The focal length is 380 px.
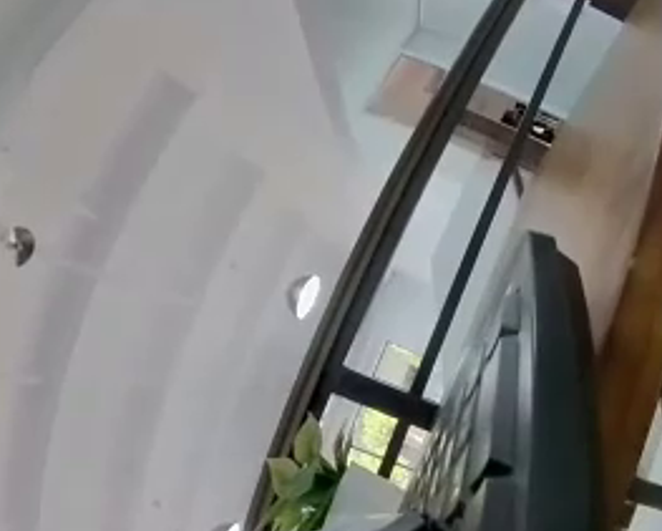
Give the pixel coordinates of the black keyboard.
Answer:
[552,426]

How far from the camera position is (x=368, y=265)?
82.1cm

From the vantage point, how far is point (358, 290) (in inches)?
31.84

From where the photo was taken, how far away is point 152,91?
2.530 m

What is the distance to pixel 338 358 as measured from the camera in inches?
30.88
